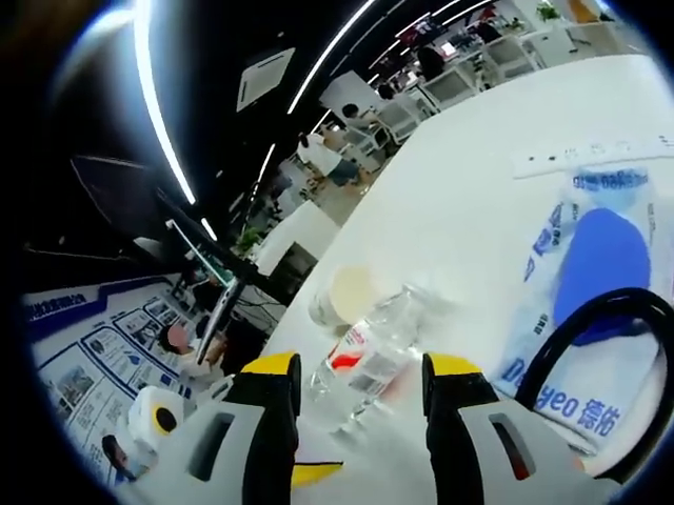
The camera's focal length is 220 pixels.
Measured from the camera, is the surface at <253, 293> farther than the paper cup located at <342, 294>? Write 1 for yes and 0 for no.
1
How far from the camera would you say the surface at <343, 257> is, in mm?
470
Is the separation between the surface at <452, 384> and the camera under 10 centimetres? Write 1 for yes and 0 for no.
1
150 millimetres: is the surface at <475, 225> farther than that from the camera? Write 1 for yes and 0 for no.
1
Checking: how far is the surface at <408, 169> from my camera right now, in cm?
53.0
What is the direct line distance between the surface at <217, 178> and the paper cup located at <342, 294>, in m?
5.276
